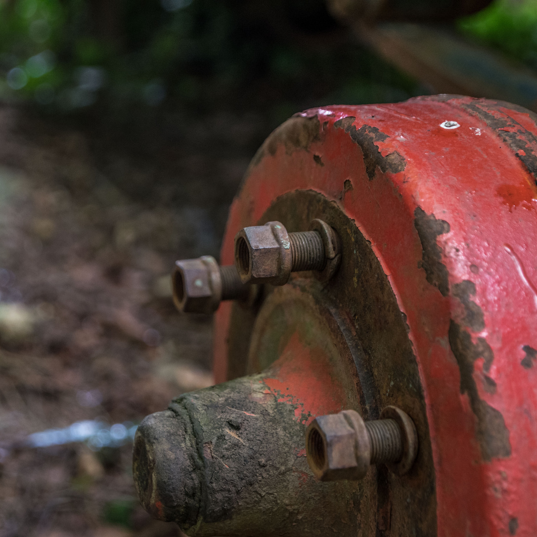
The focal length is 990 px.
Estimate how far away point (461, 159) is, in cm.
45.5
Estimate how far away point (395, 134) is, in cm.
46.6
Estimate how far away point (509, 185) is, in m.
0.443
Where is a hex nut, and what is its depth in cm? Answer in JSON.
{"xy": [338, 446], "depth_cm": 41.6}
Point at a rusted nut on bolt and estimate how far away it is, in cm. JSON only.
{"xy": [360, 444], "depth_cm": 41.6}
